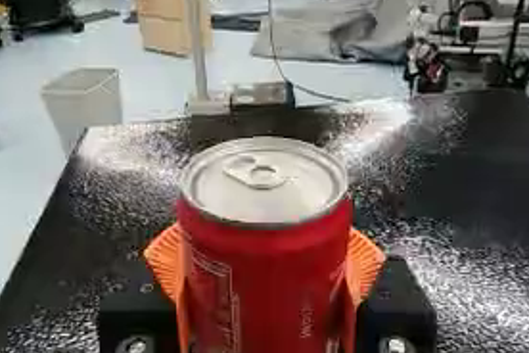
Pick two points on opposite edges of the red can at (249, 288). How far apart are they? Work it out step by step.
Actual size ~ 5.2 cm
Opposite edges: (186, 288), (342, 288)
Apparent size = 342 - 186 = 156 px
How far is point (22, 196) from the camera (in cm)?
188.2
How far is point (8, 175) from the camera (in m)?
2.050
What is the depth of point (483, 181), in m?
0.358
